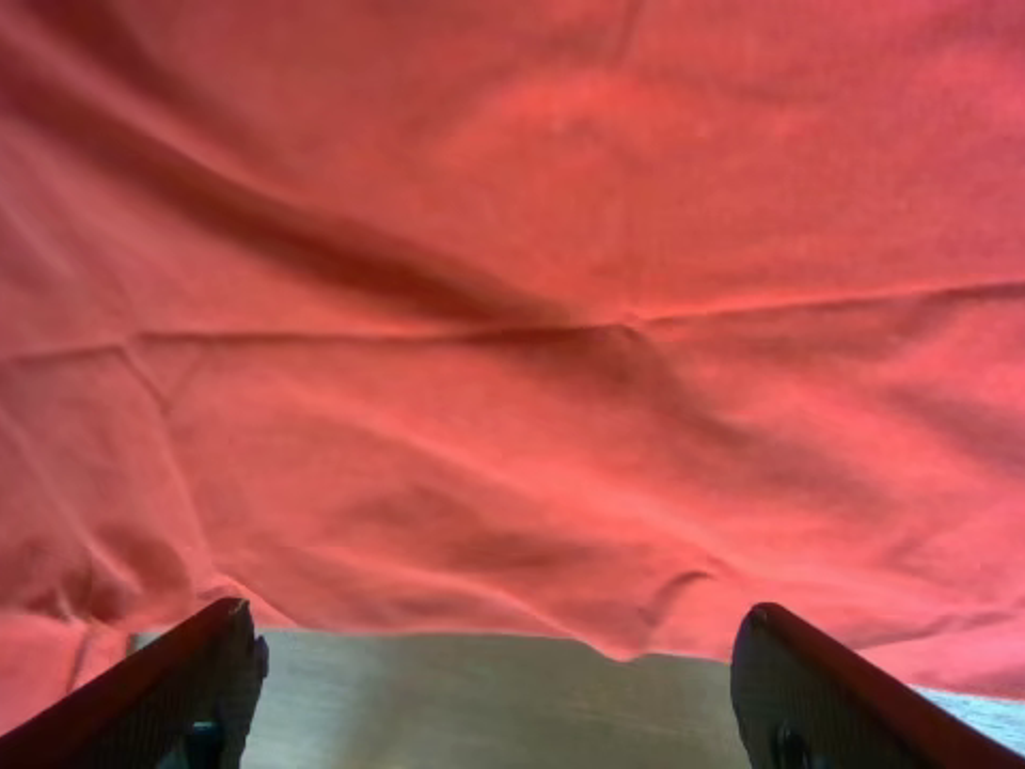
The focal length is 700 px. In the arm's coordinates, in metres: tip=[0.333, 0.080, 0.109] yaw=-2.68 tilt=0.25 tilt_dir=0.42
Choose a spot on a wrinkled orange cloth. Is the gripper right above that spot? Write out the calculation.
Wrinkled orange cloth: pixel (584, 319)
Going straight down, the gripper lands at: (600, 344)
Offset right in the image ≈ -0.005 m
Offset up in the image ≈ 0.007 m
Image right, in the arm's axes = (cos(yaw), sin(yaw)) = (cos(-2.68), sin(-2.68)) = (-0.895, -0.445)
Image up, in the arm's axes = (-sin(yaw), cos(yaw)) = (0.445, -0.895)
Move = offset right · image right + offset up · image up = -0.005 · (-0.895, -0.445) + 0.007 · (0.445, -0.895) = (0.008, -0.004) m
Goal = tip + move = (0.333, 0.080) + (0.008, -0.004) = (0.341, 0.076) m
Distance to move = √(0.008² + (-0.004)²) = 0.009 m
Lined up (within 0.02 m)? 0.009 < 0.02, so yes
